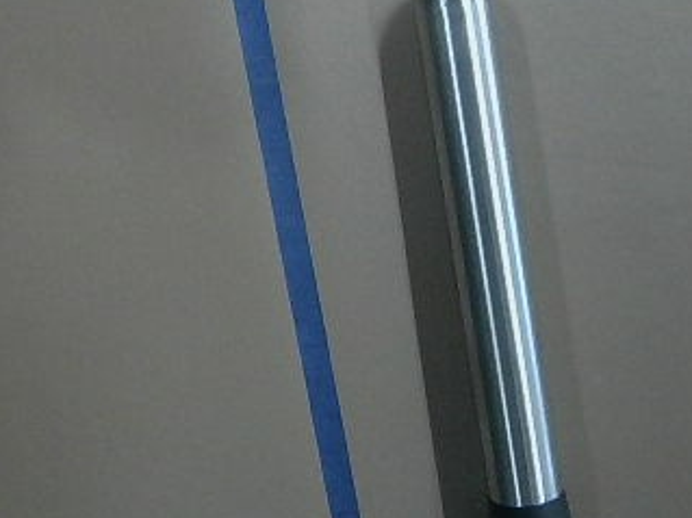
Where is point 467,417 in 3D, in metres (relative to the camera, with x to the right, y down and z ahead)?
(0.041, 0.053, 0.349)

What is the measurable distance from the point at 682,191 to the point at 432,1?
10.7 cm

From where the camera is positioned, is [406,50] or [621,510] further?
[621,510]

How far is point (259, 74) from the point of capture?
322 millimetres

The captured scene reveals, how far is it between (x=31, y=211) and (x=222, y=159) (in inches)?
2.52

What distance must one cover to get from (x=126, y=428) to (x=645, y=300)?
179 millimetres

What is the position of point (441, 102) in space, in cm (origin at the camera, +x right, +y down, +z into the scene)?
(3.0, -4.9, 31.3)

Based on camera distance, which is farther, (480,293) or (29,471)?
(29,471)

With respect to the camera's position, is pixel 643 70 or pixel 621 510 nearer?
pixel 643 70

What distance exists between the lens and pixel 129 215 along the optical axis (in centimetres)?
32.9

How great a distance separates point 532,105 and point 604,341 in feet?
0.277

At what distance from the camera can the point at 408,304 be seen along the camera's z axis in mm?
340

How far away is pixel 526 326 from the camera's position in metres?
0.326

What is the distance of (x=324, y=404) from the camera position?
1.133 feet

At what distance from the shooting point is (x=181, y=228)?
0.331 meters

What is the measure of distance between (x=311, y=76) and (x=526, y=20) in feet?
0.237

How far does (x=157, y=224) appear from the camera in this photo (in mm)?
330

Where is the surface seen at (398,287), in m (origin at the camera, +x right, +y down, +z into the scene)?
(0.017, 0.009, 0.339)

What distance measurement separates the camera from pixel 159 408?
342 millimetres

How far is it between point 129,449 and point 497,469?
0.401 feet

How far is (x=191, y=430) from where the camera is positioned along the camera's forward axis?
345 millimetres
